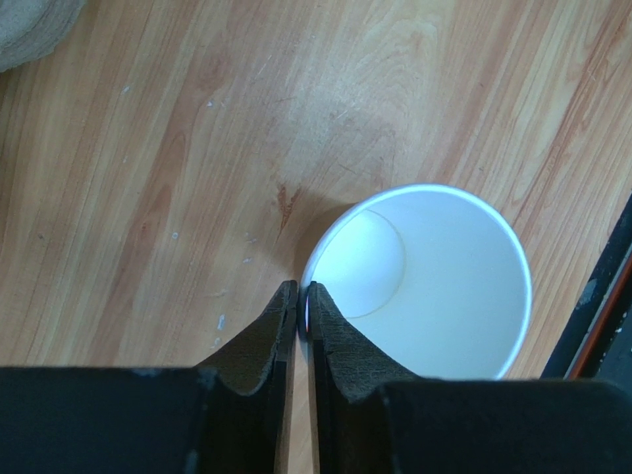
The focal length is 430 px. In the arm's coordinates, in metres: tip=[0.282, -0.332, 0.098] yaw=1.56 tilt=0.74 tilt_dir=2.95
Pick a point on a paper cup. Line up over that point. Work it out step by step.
Paper cup: at (417, 262)
Where the gripper would land: (278, 251)
Offset right in the picture ≈ 0.061 m
Offset up in the picture ≈ 0.001 m
Picture right, in the arm's axes = (cos(yaw), sin(yaw)) = (cos(1.56), sin(1.56)) = (0.011, 1.000)
Picture up, in the arm's axes = (-sin(yaw), cos(yaw)) = (-1.000, 0.011)
Move = offset right × picture right + offset up × picture up = 0.061 × (0.011, 1.000) + 0.001 × (-1.000, 0.011) = (0.000, 0.061) m
Goal = tip + move = (0.282, -0.332) + (0.000, 0.061) = (0.282, -0.271) m
Distance to move = √(0.000² + 0.061²) = 0.061 m
Lined up already (within 0.02 m)? 0.061 ≥ 0.02, so no
